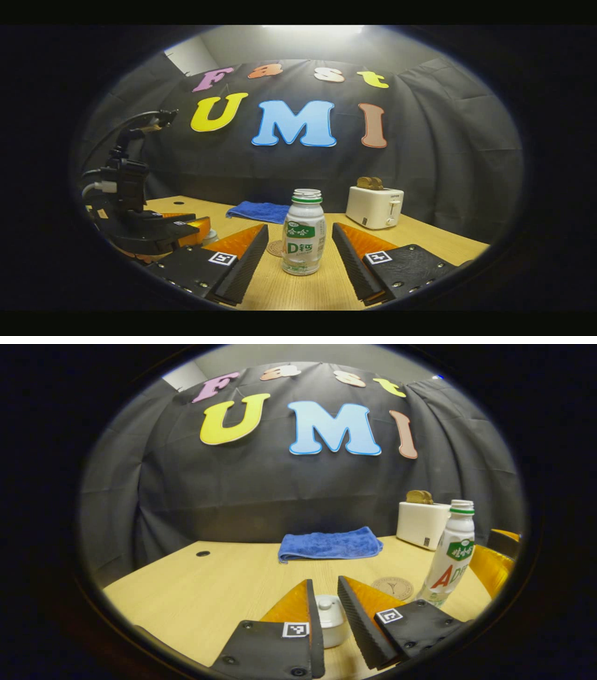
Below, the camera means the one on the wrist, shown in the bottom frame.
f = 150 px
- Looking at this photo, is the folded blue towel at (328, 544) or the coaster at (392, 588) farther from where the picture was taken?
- The folded blue towel
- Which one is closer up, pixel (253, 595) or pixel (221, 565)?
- Pixel (253, 595)
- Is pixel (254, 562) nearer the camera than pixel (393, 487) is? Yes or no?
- Yes
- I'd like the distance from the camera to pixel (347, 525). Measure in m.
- 0.597 m
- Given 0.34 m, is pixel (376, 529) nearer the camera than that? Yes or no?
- No
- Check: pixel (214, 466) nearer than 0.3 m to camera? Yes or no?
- No
